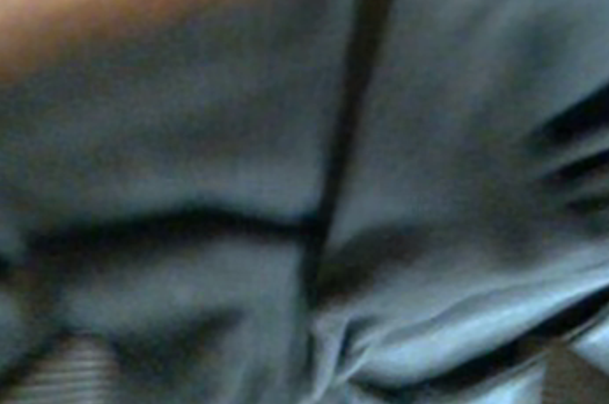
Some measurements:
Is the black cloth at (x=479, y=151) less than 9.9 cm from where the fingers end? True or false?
true
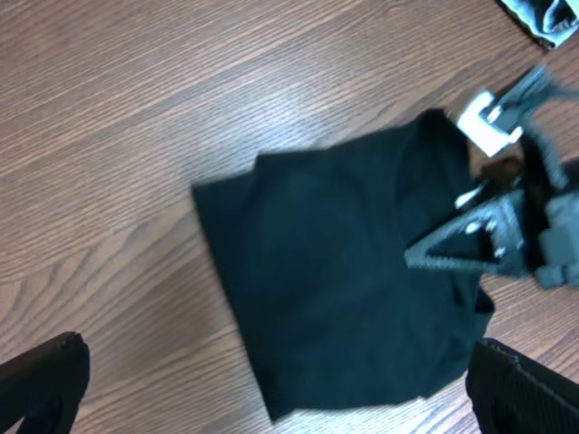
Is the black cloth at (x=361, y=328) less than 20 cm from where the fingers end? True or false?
false
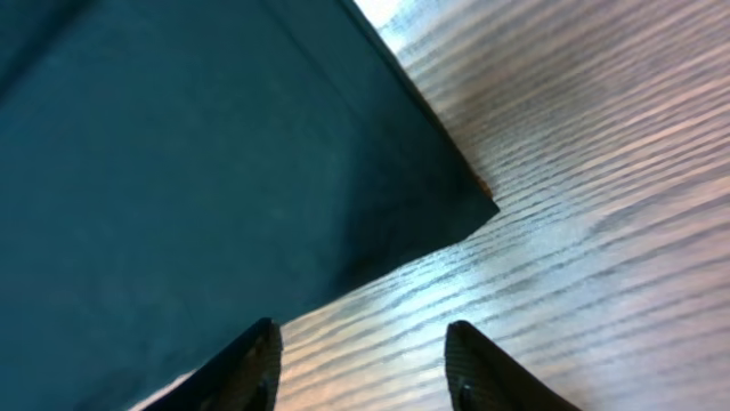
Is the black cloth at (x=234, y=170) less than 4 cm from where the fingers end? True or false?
false
